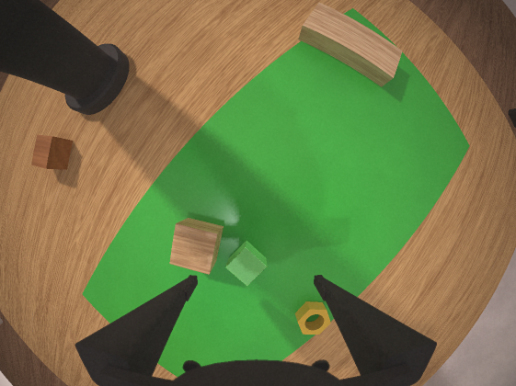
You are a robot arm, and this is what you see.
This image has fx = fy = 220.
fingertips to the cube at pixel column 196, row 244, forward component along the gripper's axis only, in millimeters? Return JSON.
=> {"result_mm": 29}
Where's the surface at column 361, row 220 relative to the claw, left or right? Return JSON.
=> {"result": "right"}
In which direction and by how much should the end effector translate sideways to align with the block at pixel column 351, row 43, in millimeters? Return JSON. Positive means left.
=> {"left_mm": -95}
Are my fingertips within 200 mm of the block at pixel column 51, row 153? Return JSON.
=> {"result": false}
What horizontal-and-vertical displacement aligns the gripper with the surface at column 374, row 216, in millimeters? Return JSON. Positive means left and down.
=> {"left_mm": -124, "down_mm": -36}
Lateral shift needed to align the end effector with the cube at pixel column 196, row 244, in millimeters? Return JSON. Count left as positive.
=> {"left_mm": 48}
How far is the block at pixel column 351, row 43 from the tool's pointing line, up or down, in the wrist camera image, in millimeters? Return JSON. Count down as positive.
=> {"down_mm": -215}
